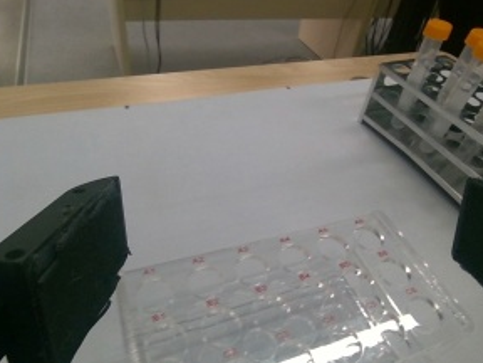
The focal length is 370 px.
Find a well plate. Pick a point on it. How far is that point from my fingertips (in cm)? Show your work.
Where the fingertips would meet: at (283, 193), depth ≈ 11.2 cm
Well plate: at (290, 306), depth ≈ 17.1 cm
Ahead = object depth − fingertip depth = 17.1 − 11.2 = 5.9 cm
Right of the fingertips ≈ 0.9 cm
Down from the fingertips ≈ 5.4 cm
Straight-line distance = √(ahead² + right² + down²) = √(5.9² + 0.9² + 5.4²) = 8.0 cm
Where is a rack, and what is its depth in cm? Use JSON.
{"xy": [435, 126], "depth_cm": 34.2}
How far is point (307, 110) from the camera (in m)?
0.433
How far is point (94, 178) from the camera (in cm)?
31.1
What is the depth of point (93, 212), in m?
0.077
